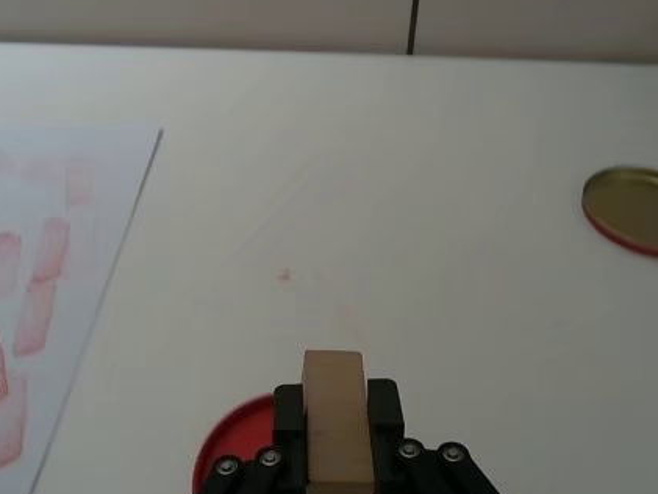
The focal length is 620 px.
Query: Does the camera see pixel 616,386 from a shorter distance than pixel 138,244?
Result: Yes
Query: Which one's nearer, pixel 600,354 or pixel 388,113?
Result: pixel 600,354
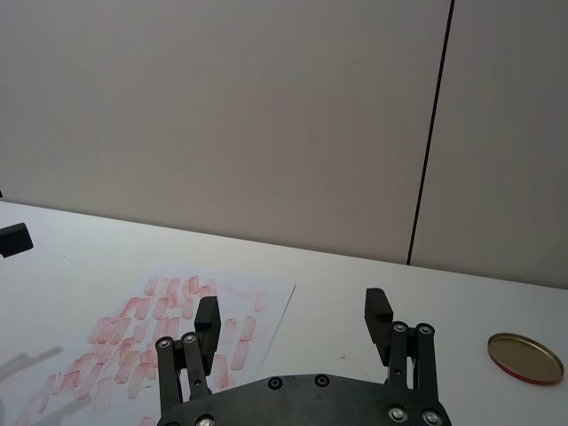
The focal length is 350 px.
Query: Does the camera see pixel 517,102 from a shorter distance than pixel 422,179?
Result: Yes
